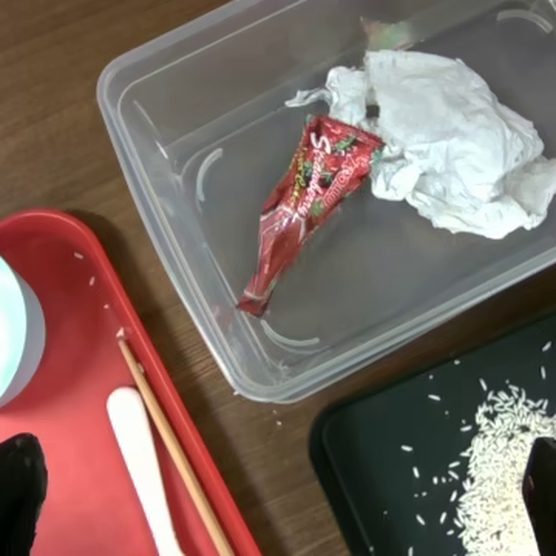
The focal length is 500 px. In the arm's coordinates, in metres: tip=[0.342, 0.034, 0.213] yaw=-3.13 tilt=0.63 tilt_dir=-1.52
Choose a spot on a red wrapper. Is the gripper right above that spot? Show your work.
Red wrapper: pixel (339, 149)
Where the gripper would land: (295, 404)
Gap right in the picture ≈ 0.027 m
Gap up in the picture ≈ 0.159 m
Picture right, in the arm's axes = (cos(yaw), sin(yaw)) = (cos(-3.13), sin(-3.13)) = (-1.000, -0.012)
Picture up, in the arm's axes = (-sin(yaw), cos(yaw)) = (0.012, -1.000)
Move = gap right * picture right + gap up * picture up = 0.027 * (-1.000, -0.012) + 0.159 * (0.012, -1.000) = (-0.025, -0.159) m
New position = tip + move = (0.342, 0.034) + (-0.025, -0.159) = (0.317, -0.125) m
Distance to move = sqrt((-0.025)^2 + (-0.159)^2) = 0.161 m
Lined up (within 0.02 m)? 0.161 >= 0.02, so no
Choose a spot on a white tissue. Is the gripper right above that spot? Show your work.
White tissue: pixel (465, 167)
Where the gripper would land: (295, 404)
Gap right in the picture ≈ 0.094 m
Gap up in the picture ≈ 0.130 m
Picture right, in the arm's axes = (cos(yaw), sin(yaw)) = (cos(-3.13), sin(-3.13)) = (-1.000, -0.012)
Picture up, in the arm's axes = (-sin(yaw), cos(yaw)) = (0.012, -1.000)
Move = gap right * picture right + gap up * picture up = 0.094 * (-1.000, -0.012) + 0.130 * (0.012, -1.000) = (-0.092, -0.131) m
New position = tip + move = (0.342, 0.034) + (-0.092, -0.131) = (0.250, -0.097) m
Distance to move = sqrt((-0.092)^2 + (-0.131)^2) = 0.160 m
Lined up (within 0.02 m)? 0.160 >= 0.02, so no
